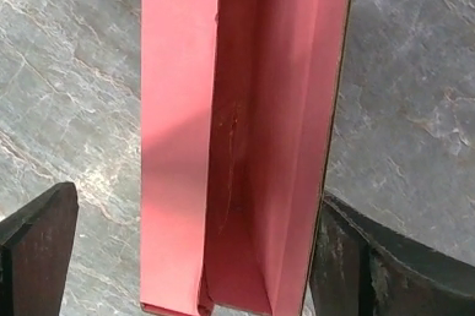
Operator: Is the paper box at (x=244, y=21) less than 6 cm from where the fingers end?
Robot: No.
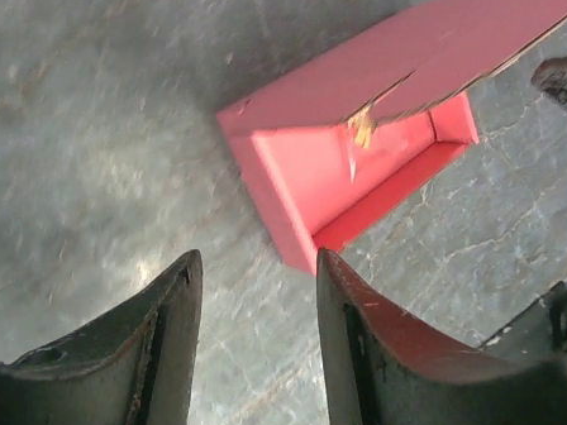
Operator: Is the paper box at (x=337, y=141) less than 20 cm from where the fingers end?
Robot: Yes.
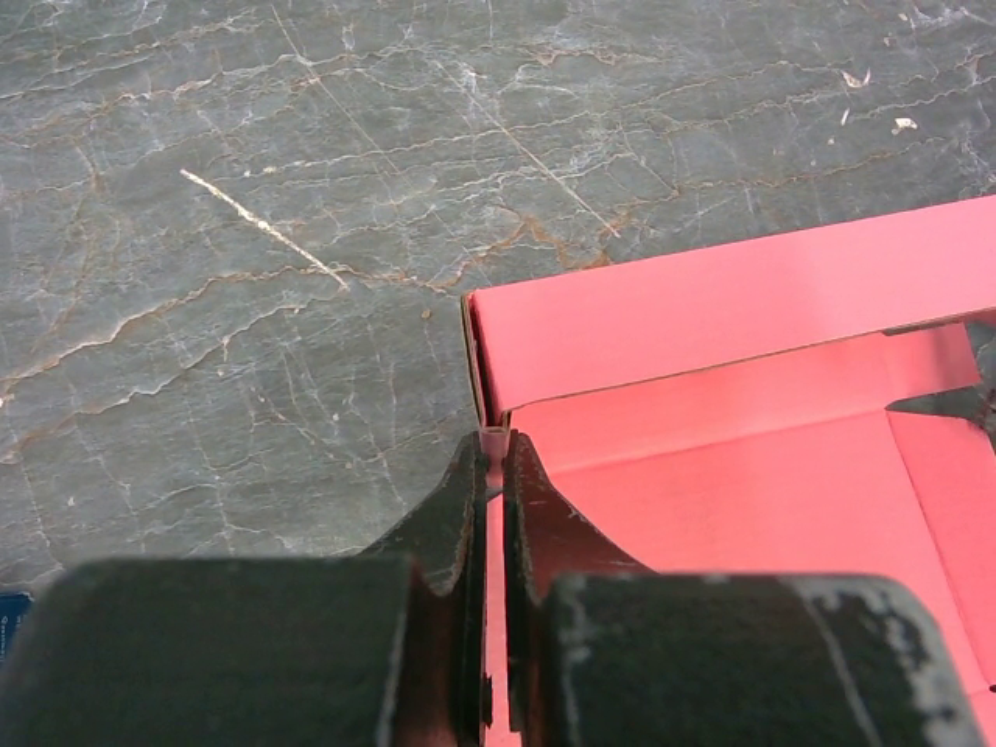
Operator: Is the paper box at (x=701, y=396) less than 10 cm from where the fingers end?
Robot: Yes.
